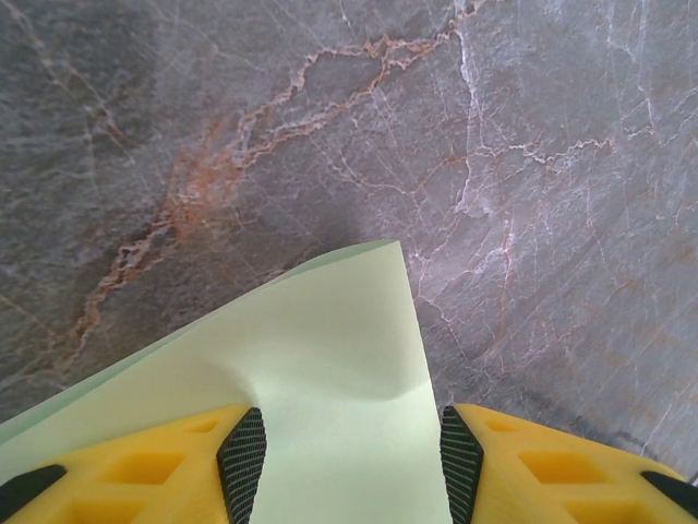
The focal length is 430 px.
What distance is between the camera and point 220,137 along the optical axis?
70mm

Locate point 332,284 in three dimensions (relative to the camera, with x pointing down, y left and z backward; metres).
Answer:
(0.004, 0.002, -0.090)

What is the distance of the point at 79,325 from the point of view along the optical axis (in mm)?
67

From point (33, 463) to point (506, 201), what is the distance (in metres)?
0.115

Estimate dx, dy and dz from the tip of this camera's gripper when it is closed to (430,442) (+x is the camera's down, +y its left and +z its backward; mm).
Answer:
(20, -25, -37)

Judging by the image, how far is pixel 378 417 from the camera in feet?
0.369

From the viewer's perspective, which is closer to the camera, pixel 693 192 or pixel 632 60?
pixel 632 60

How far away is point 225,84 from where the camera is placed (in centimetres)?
6.7

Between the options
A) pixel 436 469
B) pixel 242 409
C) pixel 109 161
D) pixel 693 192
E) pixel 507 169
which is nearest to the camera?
pixel 109 161

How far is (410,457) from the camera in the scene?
0.127 meters

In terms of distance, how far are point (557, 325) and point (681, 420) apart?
0.224 meters

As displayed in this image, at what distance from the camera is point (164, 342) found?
7.6cm

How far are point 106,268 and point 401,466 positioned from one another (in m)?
0.100

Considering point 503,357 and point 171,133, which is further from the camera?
point 503,357

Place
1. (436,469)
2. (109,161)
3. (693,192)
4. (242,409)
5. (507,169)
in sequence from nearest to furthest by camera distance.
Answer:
(109,161), (242,409), (507,169), (436,469), (693,192)

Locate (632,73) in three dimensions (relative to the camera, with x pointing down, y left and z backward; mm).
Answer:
(-56, -86, -126)

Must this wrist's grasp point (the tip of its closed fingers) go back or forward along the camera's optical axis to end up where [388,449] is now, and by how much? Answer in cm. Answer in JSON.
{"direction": "forward", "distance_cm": 2.6}

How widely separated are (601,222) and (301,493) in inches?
5.01

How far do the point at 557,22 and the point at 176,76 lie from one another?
0.091m

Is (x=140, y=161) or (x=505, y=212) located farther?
(x=505, y=212)

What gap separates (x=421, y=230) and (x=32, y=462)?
8.6cm

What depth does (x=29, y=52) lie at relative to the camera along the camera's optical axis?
54mm

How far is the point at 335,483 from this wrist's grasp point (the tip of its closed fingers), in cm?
3.0

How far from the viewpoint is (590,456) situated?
66 millimetres

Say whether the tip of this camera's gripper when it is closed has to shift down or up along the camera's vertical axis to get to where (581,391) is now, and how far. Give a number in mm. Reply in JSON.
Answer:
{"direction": "down", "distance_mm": 21}

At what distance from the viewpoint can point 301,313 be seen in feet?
0.291

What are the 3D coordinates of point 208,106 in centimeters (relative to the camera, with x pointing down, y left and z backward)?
(-2.5, 2.1, -6.7)
